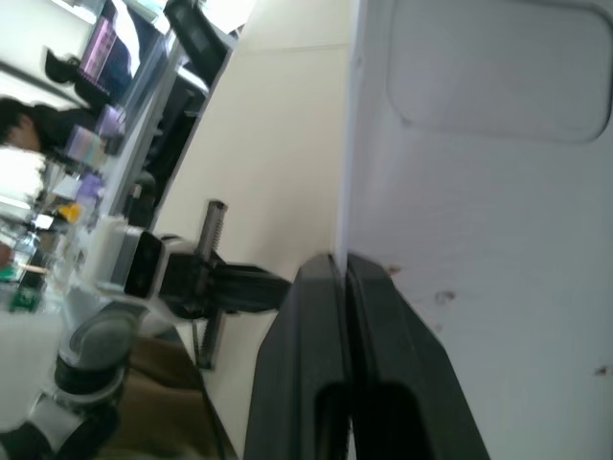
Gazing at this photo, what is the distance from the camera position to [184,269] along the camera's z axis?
10.05 inches

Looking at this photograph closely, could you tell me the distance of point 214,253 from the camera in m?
0.28

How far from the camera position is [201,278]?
0.26 metres

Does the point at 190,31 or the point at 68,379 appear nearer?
the point at 68,379

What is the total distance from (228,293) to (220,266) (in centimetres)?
2.1

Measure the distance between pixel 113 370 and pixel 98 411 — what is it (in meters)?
0.04

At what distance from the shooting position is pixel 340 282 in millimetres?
80

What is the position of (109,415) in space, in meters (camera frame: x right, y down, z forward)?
(-0.178, 0.172, 0.347)

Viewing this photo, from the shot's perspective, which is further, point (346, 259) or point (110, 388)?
point (110, 388)

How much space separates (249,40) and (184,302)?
1.977 feet

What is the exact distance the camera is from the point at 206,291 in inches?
10.36

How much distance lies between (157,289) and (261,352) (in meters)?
0.20

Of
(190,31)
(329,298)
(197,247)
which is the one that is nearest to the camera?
(329,298)

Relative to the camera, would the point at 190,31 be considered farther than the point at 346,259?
Yes

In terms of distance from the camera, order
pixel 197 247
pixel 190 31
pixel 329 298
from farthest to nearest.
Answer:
pixel 190 31, pixel 197 247, pixel 329 298

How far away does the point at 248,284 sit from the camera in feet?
0.86

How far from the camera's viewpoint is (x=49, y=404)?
12.78 inches

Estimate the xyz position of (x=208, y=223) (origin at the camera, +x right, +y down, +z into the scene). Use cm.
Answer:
(-6.8, -0.4, 27.6)

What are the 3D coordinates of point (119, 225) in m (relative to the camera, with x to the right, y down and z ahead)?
(-0.117, -0.003, 0.243)

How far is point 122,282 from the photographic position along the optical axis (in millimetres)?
230

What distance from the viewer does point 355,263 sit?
0.268 ft

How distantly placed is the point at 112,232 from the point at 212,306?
0.270ft

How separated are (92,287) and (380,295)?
0.716ft
